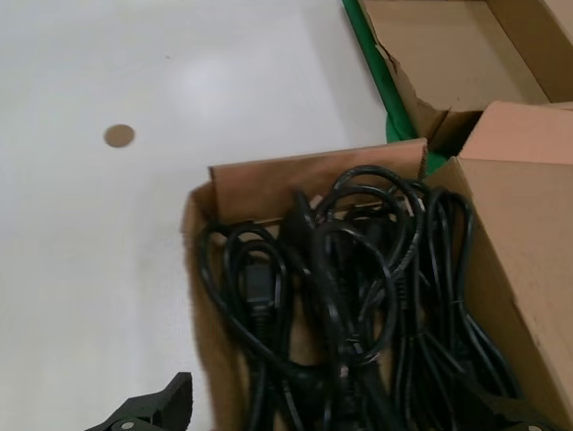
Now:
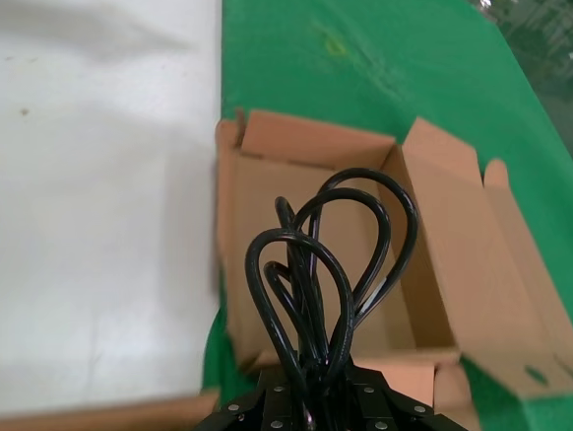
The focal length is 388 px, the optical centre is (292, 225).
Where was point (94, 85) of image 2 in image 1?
out of view
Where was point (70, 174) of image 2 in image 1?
[234, 33]
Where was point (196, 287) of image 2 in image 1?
[364, 98]
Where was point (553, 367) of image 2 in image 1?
out of view
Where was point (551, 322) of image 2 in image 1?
out of view
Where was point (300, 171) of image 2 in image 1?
[418, 3]
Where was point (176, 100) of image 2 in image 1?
out of view
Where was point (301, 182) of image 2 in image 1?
[422, 12]
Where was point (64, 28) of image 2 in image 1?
out of view
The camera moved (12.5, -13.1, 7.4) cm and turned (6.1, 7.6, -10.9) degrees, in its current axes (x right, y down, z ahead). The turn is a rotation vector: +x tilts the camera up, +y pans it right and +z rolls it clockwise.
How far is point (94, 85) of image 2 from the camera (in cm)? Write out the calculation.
In image 1: out of view, so can't triangulate
Depth by eye ~ 42.1 cm
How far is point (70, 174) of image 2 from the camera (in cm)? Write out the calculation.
In image 1: (234, 33)
Lens distortion: small
With the camera's turn undone = (234, 33) rotated by (-6.1, -7.6, 10.9) degrees = (217, 66)
Disparity in x = 217 - 70 = 147 px
Pixels from centre = 217 - 292 = -75 px
Depth = (focal length * move right - pixels from centre * move ahead) / disparity = (388 * 12.5 - (-75) * 7.4) / 147 = (4850 - (-555)) / 147 = 5405 / 147 = 36.8 cm
